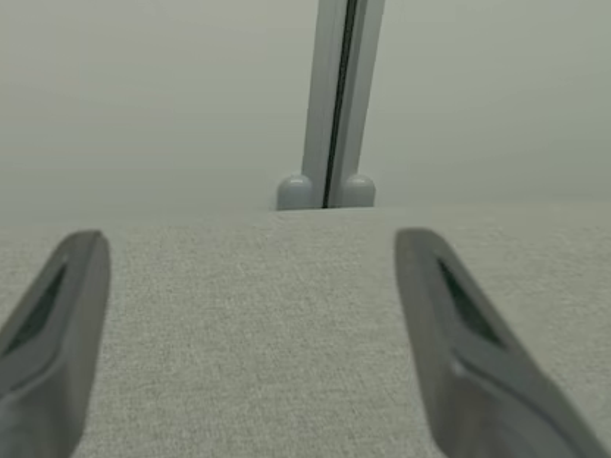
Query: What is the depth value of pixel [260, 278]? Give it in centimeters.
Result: About 37.8 cm.
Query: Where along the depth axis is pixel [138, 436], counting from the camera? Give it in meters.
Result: About 0.269 m.
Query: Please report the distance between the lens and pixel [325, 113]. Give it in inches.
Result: About 30.4 in.
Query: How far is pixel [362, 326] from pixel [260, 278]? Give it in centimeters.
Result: About 6.4 cm.
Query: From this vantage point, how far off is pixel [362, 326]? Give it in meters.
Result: About 0.344 m.
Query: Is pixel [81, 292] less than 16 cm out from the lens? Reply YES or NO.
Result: YES.
